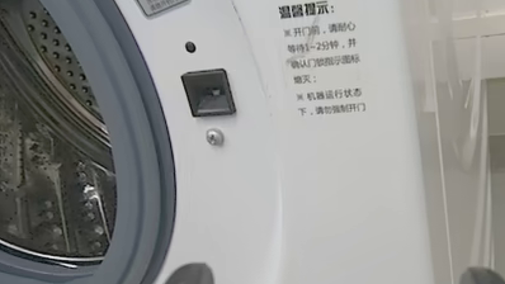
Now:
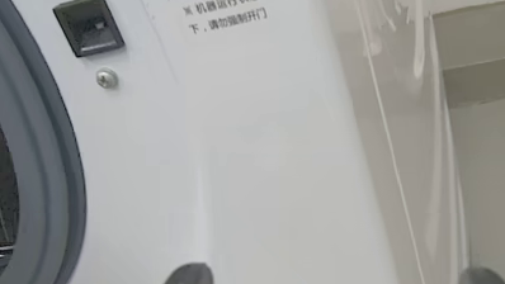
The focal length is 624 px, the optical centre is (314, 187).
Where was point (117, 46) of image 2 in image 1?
[229, 112]
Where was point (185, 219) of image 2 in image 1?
[258, 262]
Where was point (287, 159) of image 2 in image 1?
[360, 225]
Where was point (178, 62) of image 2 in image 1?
[282, 135]
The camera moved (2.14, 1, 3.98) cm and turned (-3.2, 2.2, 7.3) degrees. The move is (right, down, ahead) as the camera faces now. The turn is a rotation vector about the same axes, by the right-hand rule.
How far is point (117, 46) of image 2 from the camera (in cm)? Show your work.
Same point in image 1: (229, 112)
Lens distortion: small
Corrected for the turn = (229, 112) rotated by (3.2, -2.2, -7.3) degrees = (193, 89)
Parallax in x = 193 - 117 = 76 px
Pixels from centre = 193 - 314 = -121 px
Depth = (focal length * move right - pixels from centre * move ahead) / parallax = (624 * 2.14 - (-121) * 3.98) / 76 = (1335.36 - (-481.58)) / 76 = 1816.94 / 76 = 23.9 cm
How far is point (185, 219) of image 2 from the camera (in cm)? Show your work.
Same point in image 1: (258, 262)
Lens distortion: small
Corrected for the turn = (258, 262) rotated by (3.2, -2.2, -7.3) degrees = (242, 235)
Parallax in x = 242 - 185 = 57 px
Pixels from centre = 242 - 314 = -72 px
Depth = (focal length * move right - pixels from centre * move ahead) / parallax = (624 * 2.14 - (-72) * 3.98) / 57 = (1335.36 - (-286.56)) / 57 = 1621.92 / 57 = 28.5 cm
